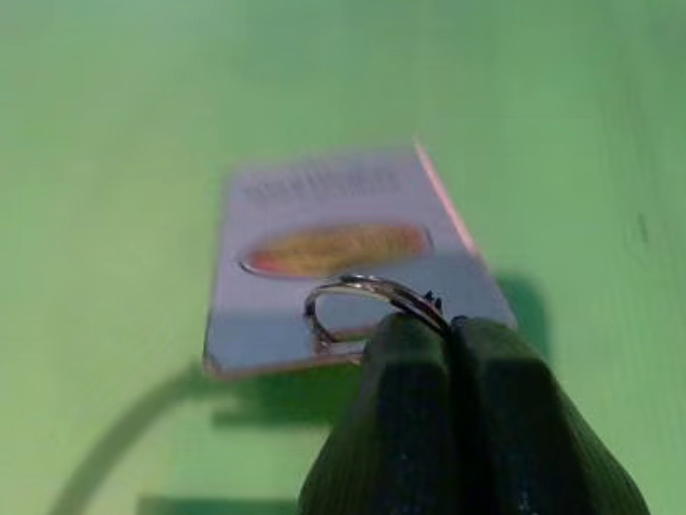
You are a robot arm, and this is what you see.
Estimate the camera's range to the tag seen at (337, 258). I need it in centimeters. 14.4
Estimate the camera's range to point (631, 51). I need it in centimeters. 17.6
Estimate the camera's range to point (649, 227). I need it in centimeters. 15.1
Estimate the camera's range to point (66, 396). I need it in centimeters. 13.6
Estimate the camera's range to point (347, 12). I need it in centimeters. 18.3
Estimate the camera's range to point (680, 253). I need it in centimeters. 14.8
